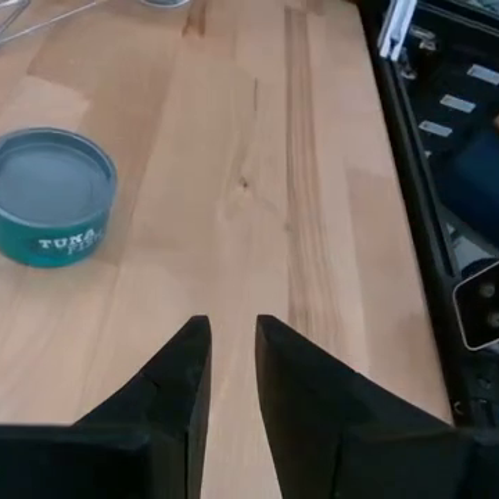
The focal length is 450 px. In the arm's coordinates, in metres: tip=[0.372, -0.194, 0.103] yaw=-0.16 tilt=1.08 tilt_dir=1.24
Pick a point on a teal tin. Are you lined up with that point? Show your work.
Teal tin: at (43, 171)
Going straight down, the gripper lands at: (136, 452)
Gap right in the image ≈ -0.064 m
Gap up in the image ≈ 0.117 m
Image right, in the arm's axes = (cos(yaw), sin(yaw)) = (cos(-0.16), sin(-0.16)) = (0.987, -0.159)
Image up, in the arm's axes = (-sin(yaw), cos(yaw)) = (0.159, 0.987)
Move = gap right × image right + gap up × image up = -0.064 × (0.987, -0.159) + 0.117 × (0.159, 0.987) = (-0.045, 0.126) m
New position = tip + move = (0.372, -0.194) + (-0.045, 0.126) = (0.327, -0.068) m
Distance to move = √((-0.045)² + 0.126²) = 0.134 m
Lined up (within 0.02 m)? 0.134 ≥ 0.02, so no
